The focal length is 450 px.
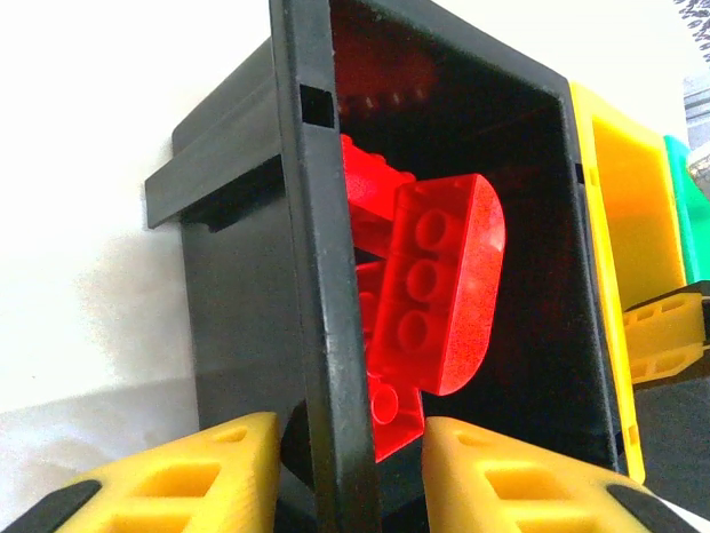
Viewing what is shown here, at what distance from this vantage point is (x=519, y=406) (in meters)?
0.164

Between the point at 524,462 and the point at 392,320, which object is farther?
the point at 392,320

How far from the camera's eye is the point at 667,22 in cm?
56.2

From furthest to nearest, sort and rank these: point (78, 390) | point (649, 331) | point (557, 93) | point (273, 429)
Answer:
1. point (649, 331)
2. point (557, 93)
3. point (78, 390)
4. point (273, 429)

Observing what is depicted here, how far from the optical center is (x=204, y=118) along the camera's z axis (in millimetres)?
122

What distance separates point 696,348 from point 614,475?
0.131 meters

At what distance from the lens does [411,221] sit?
135mm

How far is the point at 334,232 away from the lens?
74 millimetres

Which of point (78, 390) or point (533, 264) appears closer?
point (78, 390)

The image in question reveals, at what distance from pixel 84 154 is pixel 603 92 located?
0.453m

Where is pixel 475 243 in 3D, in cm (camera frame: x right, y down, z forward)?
(3.4, -0.7, 12.9)

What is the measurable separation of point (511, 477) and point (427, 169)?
0.440ft

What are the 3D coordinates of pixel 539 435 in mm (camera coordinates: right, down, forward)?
(66, 60, 159)

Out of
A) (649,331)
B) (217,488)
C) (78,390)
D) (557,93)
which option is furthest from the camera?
(649,331)

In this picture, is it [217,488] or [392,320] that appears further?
[392,320]

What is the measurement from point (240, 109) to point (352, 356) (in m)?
0.058

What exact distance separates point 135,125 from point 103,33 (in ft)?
0.090

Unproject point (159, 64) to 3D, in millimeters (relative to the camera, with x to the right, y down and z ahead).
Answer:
(-62, -64, 141)

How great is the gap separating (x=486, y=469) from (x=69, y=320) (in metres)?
0.107

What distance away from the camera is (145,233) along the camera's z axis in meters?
0.132

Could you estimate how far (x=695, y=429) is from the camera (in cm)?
14.4

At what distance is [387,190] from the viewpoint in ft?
0.452

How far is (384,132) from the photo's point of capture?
15.3 centimetres
